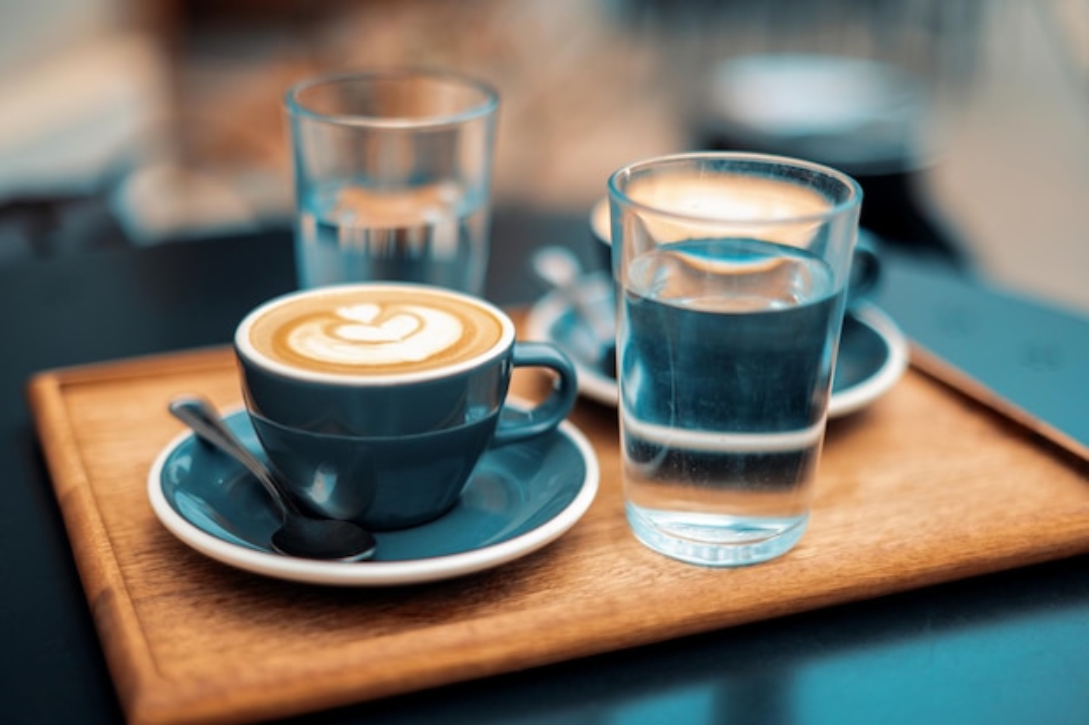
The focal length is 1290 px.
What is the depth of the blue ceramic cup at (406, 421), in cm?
55.3
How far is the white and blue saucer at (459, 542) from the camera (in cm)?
57.2
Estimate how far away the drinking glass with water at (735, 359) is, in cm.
53.8
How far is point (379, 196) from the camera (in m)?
0.759
